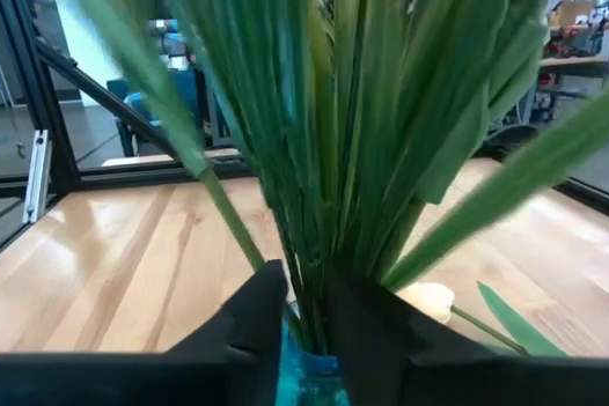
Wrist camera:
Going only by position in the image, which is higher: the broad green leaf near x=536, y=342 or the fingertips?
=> the fingertips
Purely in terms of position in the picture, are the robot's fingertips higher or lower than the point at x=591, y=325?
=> higher
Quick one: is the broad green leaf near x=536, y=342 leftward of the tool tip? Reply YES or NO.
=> NO
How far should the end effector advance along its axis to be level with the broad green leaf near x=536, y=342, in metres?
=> 0.113 m
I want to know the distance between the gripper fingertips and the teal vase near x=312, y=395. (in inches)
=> 1.4 in
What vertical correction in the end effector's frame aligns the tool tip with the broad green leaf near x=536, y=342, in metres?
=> down by 0.120 m
